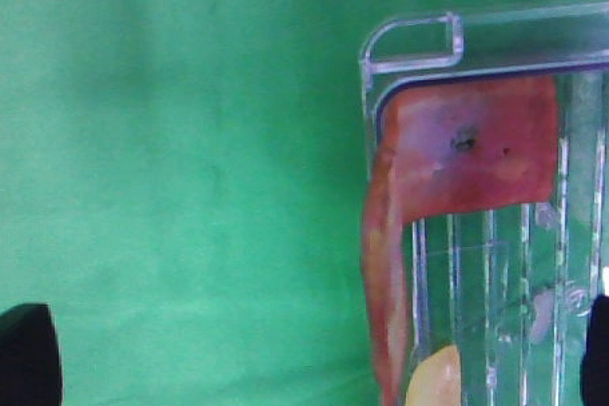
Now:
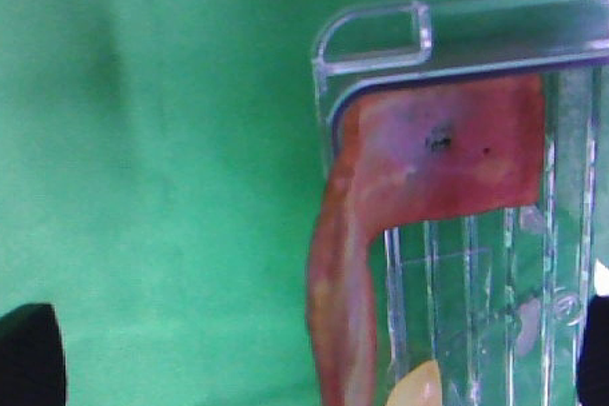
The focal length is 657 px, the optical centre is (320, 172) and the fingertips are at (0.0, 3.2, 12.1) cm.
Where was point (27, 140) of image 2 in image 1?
[96, 133]
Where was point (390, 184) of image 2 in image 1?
[419, 179]
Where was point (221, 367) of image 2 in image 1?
[258, 346]
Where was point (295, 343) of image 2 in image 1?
[328, 326]
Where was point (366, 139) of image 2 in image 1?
[399, 137]
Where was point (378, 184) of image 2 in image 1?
[409, 178]
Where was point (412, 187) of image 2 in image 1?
[438, 182]
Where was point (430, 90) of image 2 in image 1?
[458, 95]
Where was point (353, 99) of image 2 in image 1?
[394, 94]
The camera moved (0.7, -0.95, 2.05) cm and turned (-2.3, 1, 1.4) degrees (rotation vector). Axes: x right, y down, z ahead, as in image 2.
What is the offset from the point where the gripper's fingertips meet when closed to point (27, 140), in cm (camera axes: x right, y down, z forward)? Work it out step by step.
In image 1: (96, 133)
Lens distortion: small
Corrected for the turn = (96, 133) rotated by (2.3, -1, -1.4) degrees = (81, 112)
Disparity in x = 81 - 27 = 54 px
Pixels from centre = 81 - 320 = -239 px
Depth = (focal length * move right - pixels from centre * move ahead) / disparity = (657 * 0.7 - (-239) * 2.05) / 54 = (459.9 - (-489.95)) / 54 = 949.85 / 54 = 17.6 cm
Right of the camera = (x - centre x) * depth / focal length = (27 - 320) * 17.6 / 657 = -7.8 cm
Down from the camera = (y - centre y) * depth / focal length = (140 - 172) * 17.6 / 657 = -0.9 cm
From the fingertips = (right, down, depth) - fingertips = (-7.8, -0.9, 17.6) - (0.0, 3.2, 12.1) = (-7.8, -4.1, 5.5) cm
Would closing now pinch that exact spot? no
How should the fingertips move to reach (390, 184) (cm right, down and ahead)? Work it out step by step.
In image 1: (419, 179)
Lens distortion: small
Corrected for the turn = (419, 179) rotated by (2.3, -1, -1.4) degrees = (407, 150)
Disparity in y = 150 - 184 = -34 px
Pixels from centre = 150 - 172 = -22 px
Depth = (focal length * move down - pixels from centre * move ahead) / disparity = (657 * (-0.95) - (-22) * 2.05) / (-34) = (-624.15 - (-45.1)) / (-34) = -579.05 / (-34) = 17.0 cm
Right of the camera = (x - centre x) * depth / focal length = (390 - 320) * 17.0 / 657 = 1.8 cm
Down from the camera = (y - centre y) * depth / focal length = (184 - 172) * 17.0 / 657 = 0.3 cm
From the fingertips = (right, down, depth) - fingertips = (1.8, 0.3, 17.0) - (0.0, 3.2, 12.1) = (1.8, -2.9, 4.9) cm
Would closing now pinch that exact spot? no
